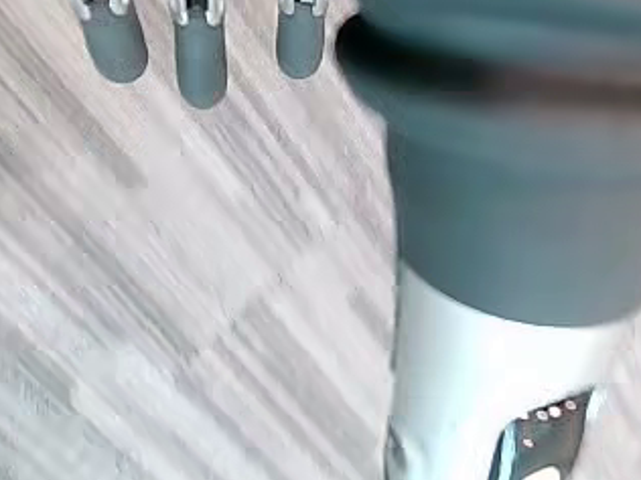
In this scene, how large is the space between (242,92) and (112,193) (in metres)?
0.161

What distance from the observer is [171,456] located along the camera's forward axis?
638 mm

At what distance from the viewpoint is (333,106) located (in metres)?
0.654

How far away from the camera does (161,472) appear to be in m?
0.637

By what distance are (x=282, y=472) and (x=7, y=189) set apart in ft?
1.400

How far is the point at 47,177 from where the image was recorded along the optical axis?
0.529 m

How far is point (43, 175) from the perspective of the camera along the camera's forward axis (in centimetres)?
52.7

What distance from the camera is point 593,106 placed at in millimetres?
65

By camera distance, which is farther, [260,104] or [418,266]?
[260,104]

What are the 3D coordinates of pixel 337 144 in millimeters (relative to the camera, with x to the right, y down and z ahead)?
(18, -106, 663)

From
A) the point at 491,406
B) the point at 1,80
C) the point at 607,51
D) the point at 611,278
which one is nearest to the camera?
the point at 607,51

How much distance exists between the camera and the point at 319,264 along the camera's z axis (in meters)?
0.677

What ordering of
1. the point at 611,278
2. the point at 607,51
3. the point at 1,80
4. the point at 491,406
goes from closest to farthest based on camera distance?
1. the point at 607,51
2. the point at 611,278
3. the point at 491,406
4. the point at 1,80

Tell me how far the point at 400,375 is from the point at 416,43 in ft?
0.264

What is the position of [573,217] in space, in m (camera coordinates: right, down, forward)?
(0.031, -0.003, 0.076)

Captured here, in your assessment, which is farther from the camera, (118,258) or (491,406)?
(118,258)

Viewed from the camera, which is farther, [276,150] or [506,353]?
[276,150]

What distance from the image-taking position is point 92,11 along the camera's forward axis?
0.145 metres

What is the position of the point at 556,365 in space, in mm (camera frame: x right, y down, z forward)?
(40, 21, 107)

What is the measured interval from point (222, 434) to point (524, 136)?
0.644 meters

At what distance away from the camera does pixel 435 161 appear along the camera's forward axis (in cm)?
7.2
